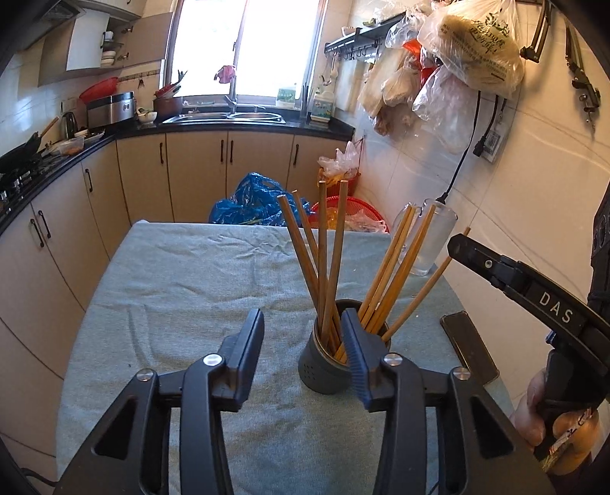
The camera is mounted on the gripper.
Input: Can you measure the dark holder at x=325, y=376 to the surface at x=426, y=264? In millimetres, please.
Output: ~354 mm.
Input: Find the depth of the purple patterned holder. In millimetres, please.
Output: Not visible.
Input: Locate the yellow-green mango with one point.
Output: Not found.
